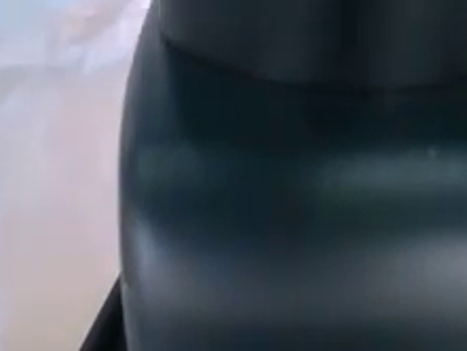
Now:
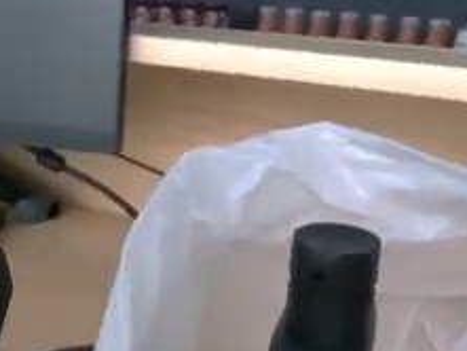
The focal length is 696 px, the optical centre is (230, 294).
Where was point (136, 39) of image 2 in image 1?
out of view
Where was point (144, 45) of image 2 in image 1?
out of view
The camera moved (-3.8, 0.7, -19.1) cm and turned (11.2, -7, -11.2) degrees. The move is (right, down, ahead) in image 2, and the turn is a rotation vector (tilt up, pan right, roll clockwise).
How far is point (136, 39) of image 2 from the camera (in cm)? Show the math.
Same point in image 1: out of view, so can't triangulate
Depth by eye ≈ 49.2 cm
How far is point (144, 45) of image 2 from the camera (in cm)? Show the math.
Same point in image 1: out of view, so can't triangulate
Depth by eye ≈ 49.1 cm
